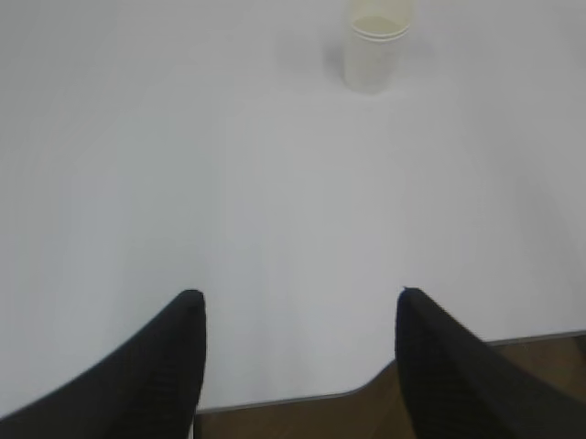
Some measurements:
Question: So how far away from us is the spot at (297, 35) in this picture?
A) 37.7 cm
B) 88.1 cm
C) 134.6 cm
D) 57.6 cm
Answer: D

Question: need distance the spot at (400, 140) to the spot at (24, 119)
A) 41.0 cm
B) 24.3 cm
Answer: A

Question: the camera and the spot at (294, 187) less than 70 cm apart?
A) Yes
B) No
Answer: A

